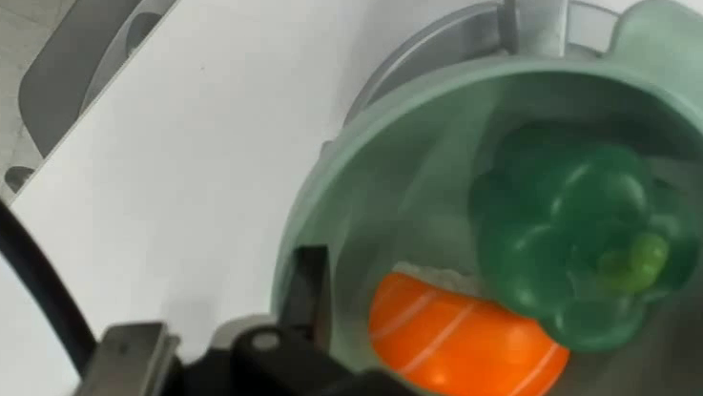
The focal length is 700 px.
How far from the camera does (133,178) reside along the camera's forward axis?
22.6 cm

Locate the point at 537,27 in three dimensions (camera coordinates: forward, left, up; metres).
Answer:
(0.194, -0.053, 0.048)

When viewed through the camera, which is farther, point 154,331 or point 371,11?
point 371,11

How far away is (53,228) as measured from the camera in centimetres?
23.0

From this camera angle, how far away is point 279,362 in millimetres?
110

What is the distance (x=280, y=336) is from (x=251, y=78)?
4.66 inches

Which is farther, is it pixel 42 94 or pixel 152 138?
pixel 42 94

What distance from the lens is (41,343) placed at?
0.791 ft

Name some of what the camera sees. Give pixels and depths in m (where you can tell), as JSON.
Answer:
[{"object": "green pepper", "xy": [578, 237]}, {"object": "pale green bowl", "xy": [360, 141]}, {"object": "orange sushi toy", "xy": [464, 340], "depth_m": 0.165}]

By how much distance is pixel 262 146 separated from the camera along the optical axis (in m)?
0.224

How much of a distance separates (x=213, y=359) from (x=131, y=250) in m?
0.123

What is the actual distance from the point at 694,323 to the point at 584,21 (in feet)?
0.315

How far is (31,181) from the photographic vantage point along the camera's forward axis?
22.6 cm

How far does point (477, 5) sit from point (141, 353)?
0.490ft

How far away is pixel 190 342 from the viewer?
24.4 centimetres

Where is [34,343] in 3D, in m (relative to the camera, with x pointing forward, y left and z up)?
(0.241, 0.105, -0.048)

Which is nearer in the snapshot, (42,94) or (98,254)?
(98,254)

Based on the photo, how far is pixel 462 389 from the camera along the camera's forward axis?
0.167 meters
